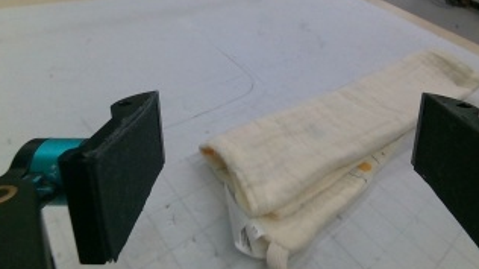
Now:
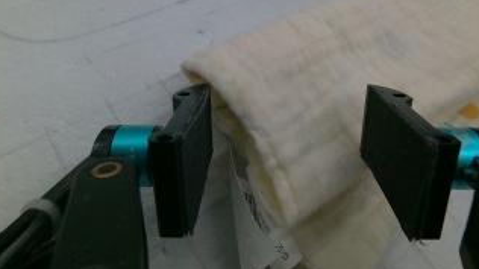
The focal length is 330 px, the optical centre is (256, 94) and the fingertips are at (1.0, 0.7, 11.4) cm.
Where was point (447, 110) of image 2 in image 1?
[348, 164]
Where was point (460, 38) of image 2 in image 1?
[353, 126]
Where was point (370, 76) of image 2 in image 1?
[301, 147]
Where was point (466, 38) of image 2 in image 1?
[356, 126]
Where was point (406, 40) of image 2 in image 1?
[322, 128]
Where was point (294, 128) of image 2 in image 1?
[257, 169]
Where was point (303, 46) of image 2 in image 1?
[263, 133]
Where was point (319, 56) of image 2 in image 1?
[271, 138]
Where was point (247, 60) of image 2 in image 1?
[233, 139]
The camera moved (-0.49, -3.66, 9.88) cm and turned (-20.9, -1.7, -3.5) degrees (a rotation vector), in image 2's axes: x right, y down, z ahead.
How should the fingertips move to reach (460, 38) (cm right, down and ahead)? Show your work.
Same point in image 1: (353, 126)
Lens distortion: small
With the camera's turn undone = (353, 126) rotated by (20.9, 1.7, 3.5) degrees = (368, 10)
Shift in x = 368 - 460 = -92 px
Pixels from centre = 368 - 256 = 112 px
Depth = (focal length × move right - pixels from centre × move ahead) / shift = (330 × (-0.49) - 112 × 9.88) / (-92) = (-161.7 - 1106.56) / (-92) = -1268.26 / (-92) = 13.8 cm
Right of the camera = (x - centre x) × depth / focal length = (460 - 256) × 13.8 / 330 = 8.5 cm
Down from the camera = (y - centre y) × depth / focal length = (38 - 94) × 13.8 / 330 = -2.3 cm
Offset = (right, down, depth) - fingertips = (8.5, -2.3, 13.8) - (1.0, 0.7, 11.4) = (7.5, -3.0, 2.4) cm
Is that point where the fingertips would close? no
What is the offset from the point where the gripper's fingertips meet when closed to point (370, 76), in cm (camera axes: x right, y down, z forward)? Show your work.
Same point in image 1: (301, 147)
Lens distortion: small
With the camera's turn undone = (301, 147) rotated by (20.9, 1.7, 3.5) degrees = (312, 28)
Shift in x = 312 - 370 = -58 px
Pixels from centre = 312 - 256 = 56 px
Depth = (focal length × move right - pixels from centre × move ahead) / shift = (330 × (-0.49) - 56 × 9.88) / (-58) = (-161.7 - 553.28) / (-58) = -714.98 / (-58) = 12.3 cm
Right of the camera = (x - centre x) × depth / focal length = (370 - 256) × 12.3 / 330 = 4.2 cm
Down from the camera = (y - centre y) × depth / focal length = (76 - 94) × 12.3 / 330 = -0.7 cm
Offset = (right, down, depth) - fingertips = (4.2, -0.7, 12.3) - (1.0, 0.7, 11.4) = (3.2, -1.4, 0.9) cm
Is that point where the fingertips would close? maybe
